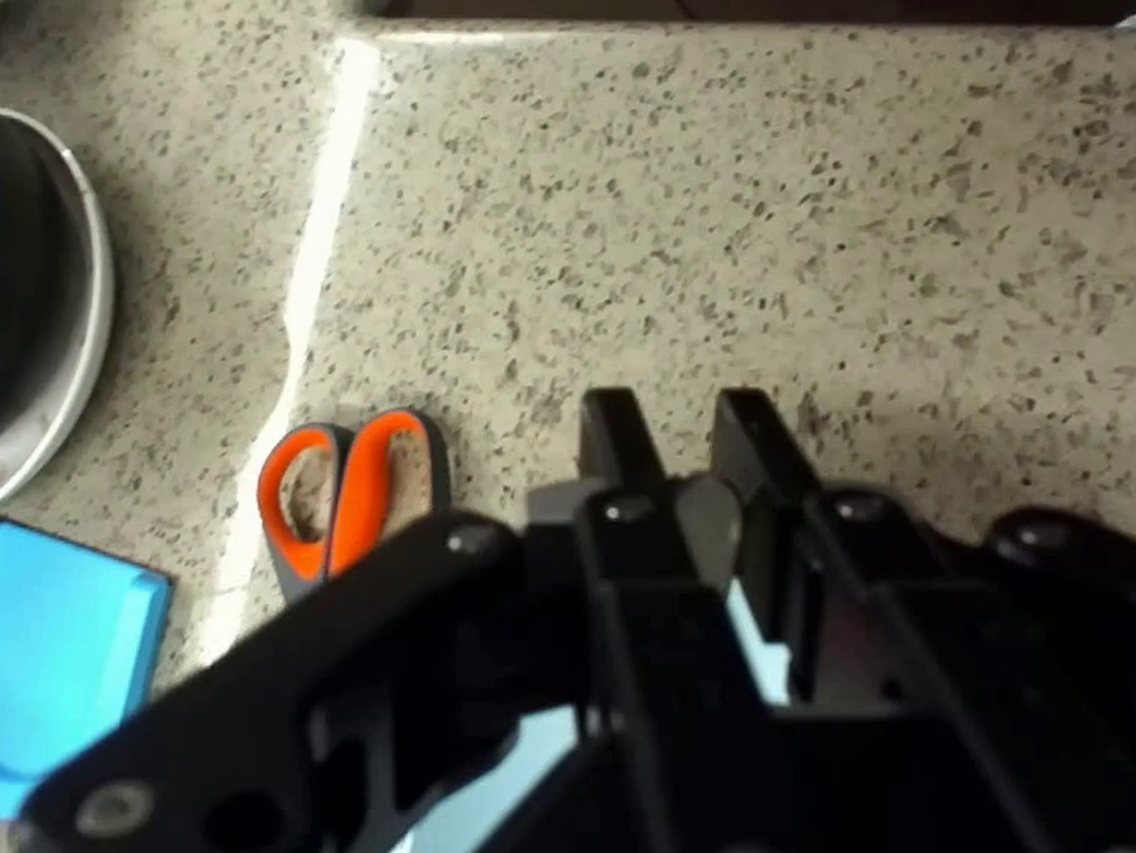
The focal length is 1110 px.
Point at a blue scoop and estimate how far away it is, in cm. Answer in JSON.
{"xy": [53, 609], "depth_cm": 42.7}
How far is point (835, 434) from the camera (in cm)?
31.1
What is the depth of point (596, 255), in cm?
35.6
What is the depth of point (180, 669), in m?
0.401
